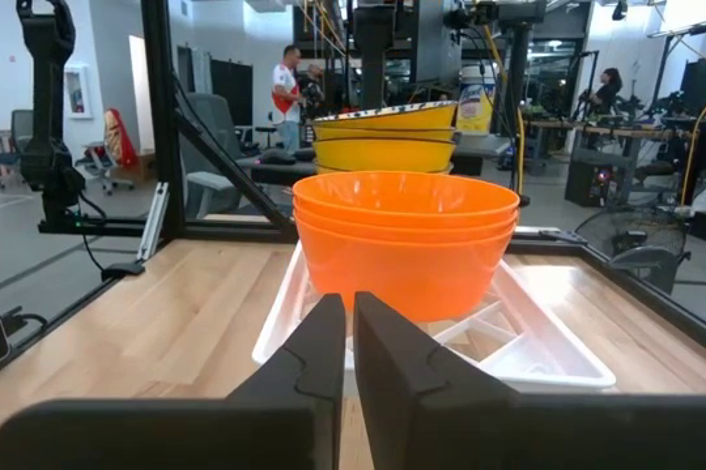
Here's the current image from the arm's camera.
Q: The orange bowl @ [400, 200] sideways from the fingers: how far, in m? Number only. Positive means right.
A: 0.048
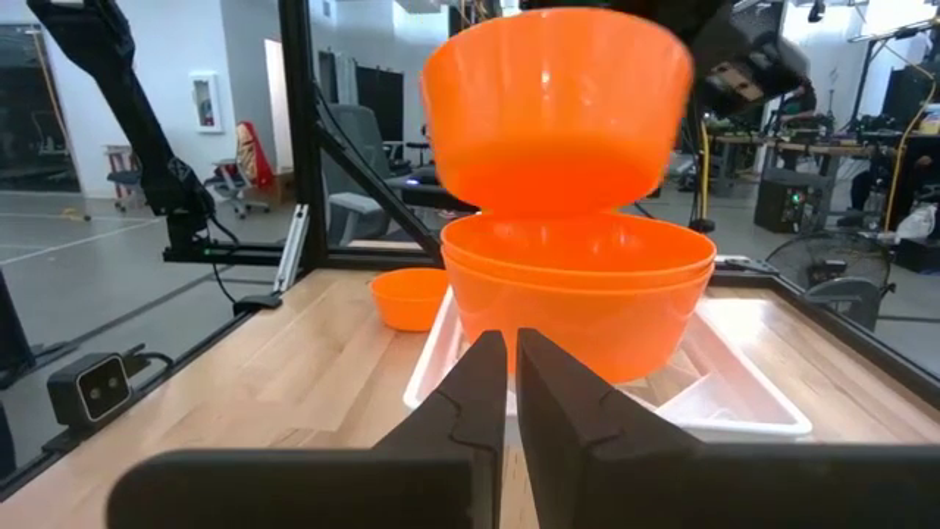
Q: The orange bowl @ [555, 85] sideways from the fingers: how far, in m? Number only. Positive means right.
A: 0.018
